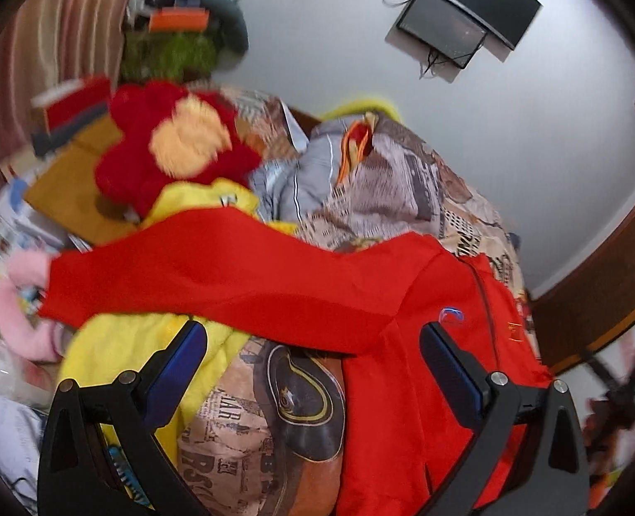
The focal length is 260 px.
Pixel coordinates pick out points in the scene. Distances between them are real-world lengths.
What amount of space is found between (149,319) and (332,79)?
1.428 metres

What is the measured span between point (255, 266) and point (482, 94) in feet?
4.870

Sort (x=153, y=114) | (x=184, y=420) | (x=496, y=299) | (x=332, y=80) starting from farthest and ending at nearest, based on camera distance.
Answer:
(x=332, y=80) → (x=496, y=299) → (x=153, y=114) → (x=184, y=420)

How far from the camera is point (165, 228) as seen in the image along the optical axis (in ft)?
0.886

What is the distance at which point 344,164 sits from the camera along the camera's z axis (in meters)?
0.492

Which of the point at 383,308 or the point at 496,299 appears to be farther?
the point at 496,299

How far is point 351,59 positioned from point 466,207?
100.2cm

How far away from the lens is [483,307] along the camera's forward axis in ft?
1.322

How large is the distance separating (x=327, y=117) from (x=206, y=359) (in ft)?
4.769

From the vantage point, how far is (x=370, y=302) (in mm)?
332

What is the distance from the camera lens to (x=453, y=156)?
1.279m

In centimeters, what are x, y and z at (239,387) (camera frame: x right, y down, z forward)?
(-6.5, 10.9, 18.7)

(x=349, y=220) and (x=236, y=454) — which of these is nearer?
(x=236, y=454)

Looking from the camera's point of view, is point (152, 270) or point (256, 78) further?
point (256, 78)

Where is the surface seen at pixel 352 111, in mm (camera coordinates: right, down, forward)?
(204, -824, 1262)

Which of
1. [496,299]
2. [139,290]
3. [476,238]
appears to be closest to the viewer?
[139,290]

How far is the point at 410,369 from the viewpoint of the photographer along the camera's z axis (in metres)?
0.300

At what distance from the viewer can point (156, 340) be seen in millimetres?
174

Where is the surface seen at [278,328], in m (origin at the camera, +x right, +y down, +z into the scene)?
(-0.038, 0.069, 0.240)

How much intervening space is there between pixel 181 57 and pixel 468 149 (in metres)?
1.614

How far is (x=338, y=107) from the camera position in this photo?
126.2cm

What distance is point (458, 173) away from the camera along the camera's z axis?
134.0cm

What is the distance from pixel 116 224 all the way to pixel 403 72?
139.7 cm
